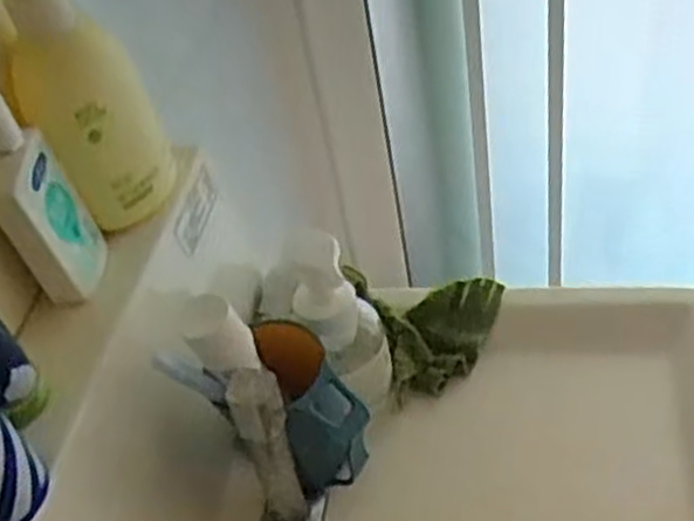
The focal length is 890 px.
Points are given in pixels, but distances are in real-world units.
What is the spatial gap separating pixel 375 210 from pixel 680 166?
1.457ft

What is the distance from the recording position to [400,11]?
1029 millimetres

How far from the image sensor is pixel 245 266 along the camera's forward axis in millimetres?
745

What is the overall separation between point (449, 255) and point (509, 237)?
0.318ft

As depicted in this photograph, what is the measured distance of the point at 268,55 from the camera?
1.088 m

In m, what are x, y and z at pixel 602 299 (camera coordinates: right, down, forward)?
(0.200, 0.030, 0.681)

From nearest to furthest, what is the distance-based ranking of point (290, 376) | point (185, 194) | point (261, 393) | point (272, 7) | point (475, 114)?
point (261, 393) < point (290, 376) < point (185, 194) < point (272, 7) < point (475, 114)

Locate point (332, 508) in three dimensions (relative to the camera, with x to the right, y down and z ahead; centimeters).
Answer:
(-0.8, 16.9, 61.4)

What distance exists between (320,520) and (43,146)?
0.287 meters

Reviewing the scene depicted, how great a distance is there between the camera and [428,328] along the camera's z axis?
2.270ft

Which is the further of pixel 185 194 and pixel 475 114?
pixel 475 114

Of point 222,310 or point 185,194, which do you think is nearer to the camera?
point 222,310

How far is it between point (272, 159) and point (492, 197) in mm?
309

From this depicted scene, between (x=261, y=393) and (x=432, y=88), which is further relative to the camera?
(x=432, y=88)

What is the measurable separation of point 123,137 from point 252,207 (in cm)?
71.2

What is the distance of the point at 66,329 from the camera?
0.581 metres

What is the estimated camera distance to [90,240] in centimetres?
58.5

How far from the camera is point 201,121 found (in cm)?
119.2

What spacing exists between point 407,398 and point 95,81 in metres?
0.293

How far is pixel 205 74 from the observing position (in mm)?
1134

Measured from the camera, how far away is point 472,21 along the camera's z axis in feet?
3.400

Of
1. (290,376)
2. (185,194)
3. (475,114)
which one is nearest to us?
(290,376)

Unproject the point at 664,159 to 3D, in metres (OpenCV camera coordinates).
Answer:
(0.448, -0.144, 1.217)
